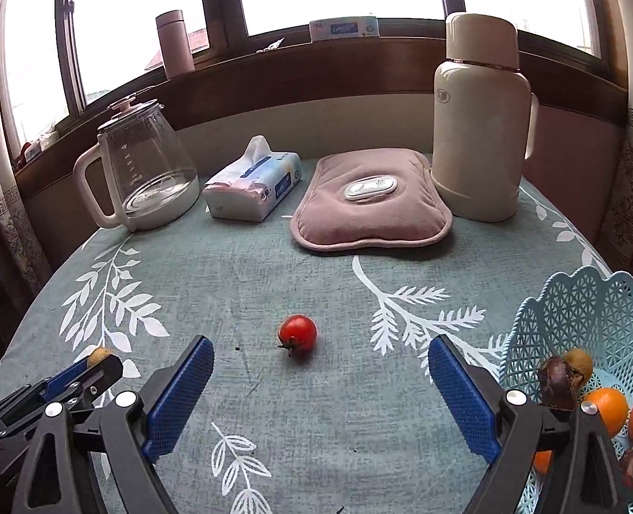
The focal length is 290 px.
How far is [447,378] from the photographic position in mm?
92

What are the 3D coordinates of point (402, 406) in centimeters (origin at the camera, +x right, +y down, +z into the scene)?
(5.5, 9.6, 16.2)

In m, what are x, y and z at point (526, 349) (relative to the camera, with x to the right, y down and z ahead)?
(0.133, 0.058, 0.141)

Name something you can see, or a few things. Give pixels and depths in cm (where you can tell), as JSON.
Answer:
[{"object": "red tomato", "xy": [297, 333], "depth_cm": 20.0}, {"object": "pear", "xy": [100, 356], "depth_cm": 15.5}, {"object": "light blue lattice basket", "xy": [627, 323]}]

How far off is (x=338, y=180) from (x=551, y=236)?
0.277 metres

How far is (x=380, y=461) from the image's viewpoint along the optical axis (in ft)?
0.447

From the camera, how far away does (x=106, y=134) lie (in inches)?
12.53

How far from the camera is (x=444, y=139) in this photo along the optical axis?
29.9cm

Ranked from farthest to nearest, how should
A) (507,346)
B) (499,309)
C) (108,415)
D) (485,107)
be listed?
(485,107) > (499,309) > (507,346) > (108,415)

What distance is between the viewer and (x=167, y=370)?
84mm

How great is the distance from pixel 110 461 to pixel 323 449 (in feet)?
0.452

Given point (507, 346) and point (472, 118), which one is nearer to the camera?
point (507, 346)

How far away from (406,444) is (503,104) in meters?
0.320

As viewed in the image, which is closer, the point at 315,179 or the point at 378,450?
the point at 378,450

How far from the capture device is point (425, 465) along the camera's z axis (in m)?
0.128

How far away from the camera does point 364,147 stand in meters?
0.540

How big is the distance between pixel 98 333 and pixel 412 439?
31.5cm

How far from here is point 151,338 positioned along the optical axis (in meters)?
0.234
